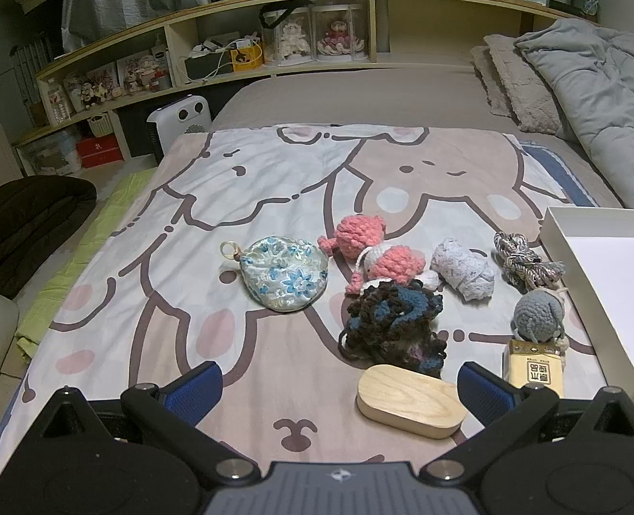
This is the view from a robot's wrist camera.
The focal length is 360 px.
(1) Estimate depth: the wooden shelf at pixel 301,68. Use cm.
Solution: Approximately 110 centimeters
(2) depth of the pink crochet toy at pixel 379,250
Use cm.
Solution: Approximately 36 centimeters
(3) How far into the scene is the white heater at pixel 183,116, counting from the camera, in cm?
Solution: Approximately 106 centimeters
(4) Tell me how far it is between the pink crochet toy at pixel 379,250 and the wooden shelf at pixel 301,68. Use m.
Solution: Approximately 0.98 meters
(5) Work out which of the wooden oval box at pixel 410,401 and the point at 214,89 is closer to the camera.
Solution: The wooden oval box at pixel 410,401
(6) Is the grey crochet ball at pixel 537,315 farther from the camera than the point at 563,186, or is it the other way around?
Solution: The point at 563,186
